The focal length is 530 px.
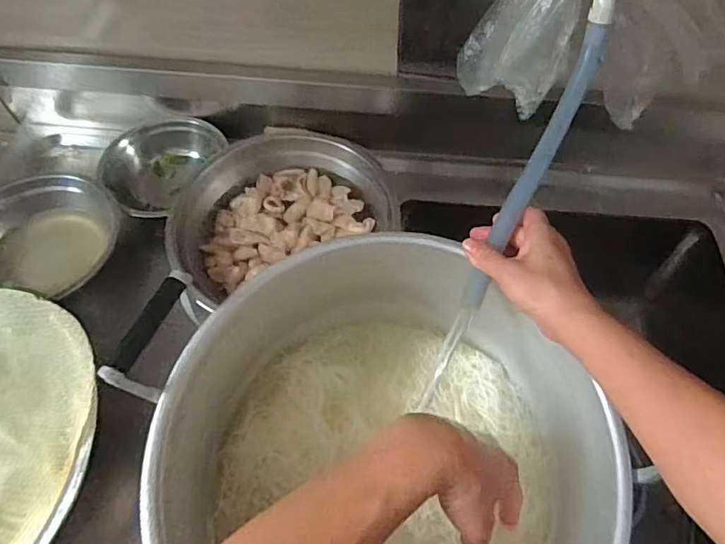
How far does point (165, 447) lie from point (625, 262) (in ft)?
2.747

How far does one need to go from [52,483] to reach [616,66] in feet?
2.333

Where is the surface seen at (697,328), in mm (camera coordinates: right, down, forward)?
(510, 83, 774)

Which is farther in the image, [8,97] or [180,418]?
[8,97]

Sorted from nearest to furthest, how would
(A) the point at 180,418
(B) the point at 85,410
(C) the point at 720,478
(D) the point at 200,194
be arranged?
1. (C) the point at 720,478
2. (A) the point at 180,418
3. (B) the point at 85,410
4. (D) the point at 200,194

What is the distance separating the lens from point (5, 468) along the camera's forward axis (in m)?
0.530

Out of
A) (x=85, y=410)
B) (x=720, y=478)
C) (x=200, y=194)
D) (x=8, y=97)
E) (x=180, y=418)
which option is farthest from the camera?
(x=8, y=97)

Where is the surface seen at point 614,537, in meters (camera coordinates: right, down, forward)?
(0.177, 0.180, 0.379)

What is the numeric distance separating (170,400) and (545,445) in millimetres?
350

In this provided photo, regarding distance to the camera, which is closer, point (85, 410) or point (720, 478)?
point (720, 478)

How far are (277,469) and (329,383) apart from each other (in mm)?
91

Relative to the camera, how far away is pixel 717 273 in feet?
2.354

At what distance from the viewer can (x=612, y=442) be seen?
40.7 centimetres

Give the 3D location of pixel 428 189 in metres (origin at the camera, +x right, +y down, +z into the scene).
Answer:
(0.100, -0.123, 0.757)

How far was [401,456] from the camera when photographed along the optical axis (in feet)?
1.178

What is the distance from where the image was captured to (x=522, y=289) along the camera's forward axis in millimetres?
411

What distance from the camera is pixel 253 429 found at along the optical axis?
53.1 centimetres

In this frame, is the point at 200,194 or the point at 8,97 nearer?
the point at 200,194

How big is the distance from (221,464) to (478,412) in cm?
24.6

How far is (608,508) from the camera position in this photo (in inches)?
15.63

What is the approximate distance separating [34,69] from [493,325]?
2.704ft

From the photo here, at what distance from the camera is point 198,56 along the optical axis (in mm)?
988

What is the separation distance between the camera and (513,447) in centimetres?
53.7
